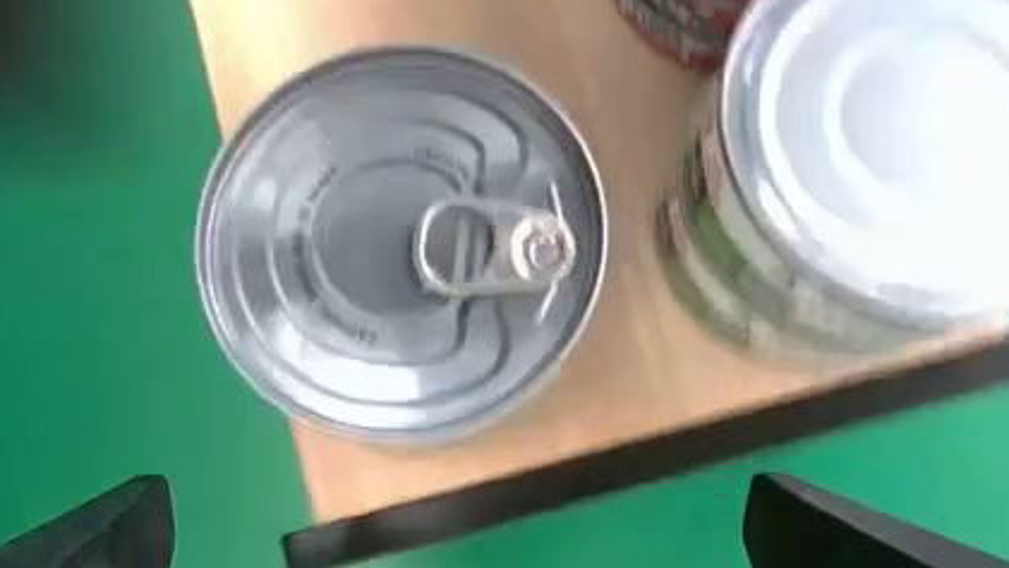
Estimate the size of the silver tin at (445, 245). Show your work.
Actual span ~ 8.7 cm
Edge pixels: (197, 245), (605, 245)
Span in pixels = 605 - 197 = 408 px
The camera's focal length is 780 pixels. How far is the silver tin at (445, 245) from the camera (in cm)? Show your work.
Depth = focal length * actual span / span in pixels = 780 * 8.7 / 408 = 16.6 cm
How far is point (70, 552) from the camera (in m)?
0.079
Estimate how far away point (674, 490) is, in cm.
35.0
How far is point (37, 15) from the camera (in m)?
0.418
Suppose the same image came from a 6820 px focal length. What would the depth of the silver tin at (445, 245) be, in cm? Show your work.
Depth = focal length * actual span / span in pixels = 6820 * 8.7 / 408 = 145.4 cm
